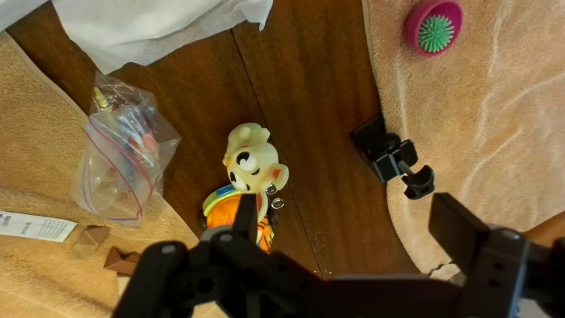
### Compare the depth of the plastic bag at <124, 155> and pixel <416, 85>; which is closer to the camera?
The plastic bag at <124, 155>

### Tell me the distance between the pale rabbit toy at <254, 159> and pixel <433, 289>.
~235 millimeters

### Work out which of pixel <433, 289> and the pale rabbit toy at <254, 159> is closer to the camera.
Pixel <433, 289>

